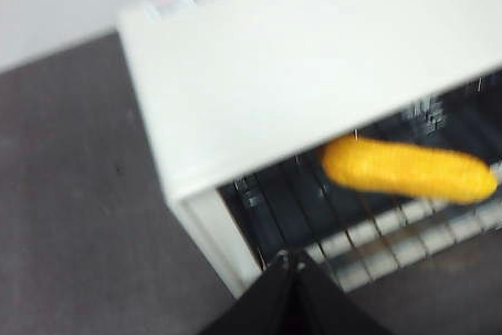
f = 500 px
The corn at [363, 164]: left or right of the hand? Right, judging by the image.
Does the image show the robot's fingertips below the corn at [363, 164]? Yep.
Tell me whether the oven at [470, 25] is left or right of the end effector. Hmm, right.
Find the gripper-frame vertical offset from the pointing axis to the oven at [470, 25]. The TCP, moving up or down in the gripper's frame to center on the oven at [470, 25], needs to go 0.042 metres up.
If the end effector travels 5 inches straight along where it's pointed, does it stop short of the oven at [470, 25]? yep
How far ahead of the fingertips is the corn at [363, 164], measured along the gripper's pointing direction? The corn at [363, 164] is 0.233 metres ahead.
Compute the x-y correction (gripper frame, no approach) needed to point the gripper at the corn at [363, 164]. The gripper should go 0.049 metres to the right and 0.054 metres down.
